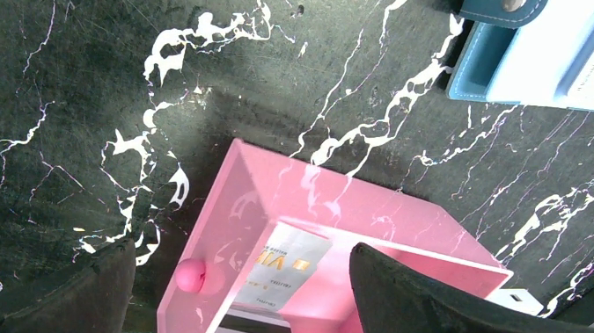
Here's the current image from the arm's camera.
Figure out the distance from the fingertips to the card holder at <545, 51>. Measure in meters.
About 0.200 m.
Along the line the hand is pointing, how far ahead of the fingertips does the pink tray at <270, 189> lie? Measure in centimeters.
About 4.0 cm.
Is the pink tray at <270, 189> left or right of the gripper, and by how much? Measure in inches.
Right by 0.5 in.
